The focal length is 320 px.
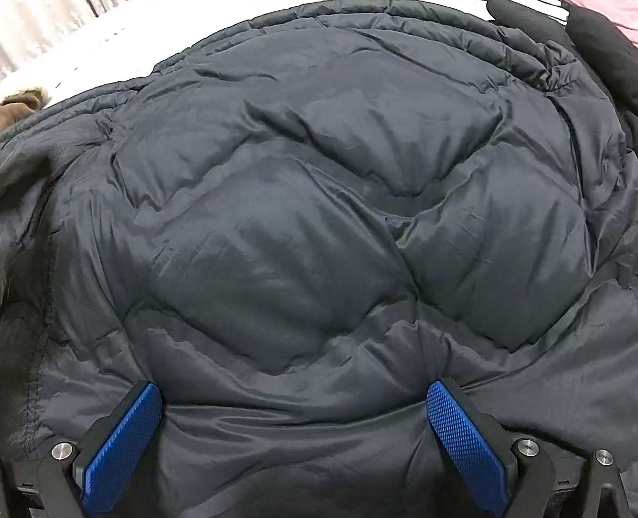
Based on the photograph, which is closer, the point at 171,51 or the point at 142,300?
the point at 142,300

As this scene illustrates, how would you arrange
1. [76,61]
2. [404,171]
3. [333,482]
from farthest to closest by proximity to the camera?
[76,61]
[404,171]
[333,482]

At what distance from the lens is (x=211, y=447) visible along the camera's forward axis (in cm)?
8.3

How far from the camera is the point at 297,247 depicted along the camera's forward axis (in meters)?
0.094

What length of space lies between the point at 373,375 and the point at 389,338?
0.041ft

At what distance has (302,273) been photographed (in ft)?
0.311

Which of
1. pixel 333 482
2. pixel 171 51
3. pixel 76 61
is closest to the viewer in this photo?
pixel 333 482

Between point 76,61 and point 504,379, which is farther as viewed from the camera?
point 76,61

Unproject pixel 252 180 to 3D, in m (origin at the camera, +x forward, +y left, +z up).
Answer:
(0.099, 0.021, 0.025)

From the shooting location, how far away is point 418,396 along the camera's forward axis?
0.093m

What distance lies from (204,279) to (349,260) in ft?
0.146

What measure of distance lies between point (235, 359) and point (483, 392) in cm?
8.5

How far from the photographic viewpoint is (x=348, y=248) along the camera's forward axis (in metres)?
0.095

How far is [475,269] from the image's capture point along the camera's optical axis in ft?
0.320

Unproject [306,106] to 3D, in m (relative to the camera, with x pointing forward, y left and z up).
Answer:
(0.107, 0.004, 0.056)

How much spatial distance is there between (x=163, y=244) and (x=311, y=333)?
56 mm

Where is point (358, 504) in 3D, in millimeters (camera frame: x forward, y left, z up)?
(76, -14, -75)

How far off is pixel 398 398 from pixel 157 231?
0.316ft

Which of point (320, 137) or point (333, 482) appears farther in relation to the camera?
point (320, 137)

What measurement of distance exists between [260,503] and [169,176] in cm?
11.6

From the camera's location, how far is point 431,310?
101mm

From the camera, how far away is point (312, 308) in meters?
0.096

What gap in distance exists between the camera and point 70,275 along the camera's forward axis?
0.331 feet
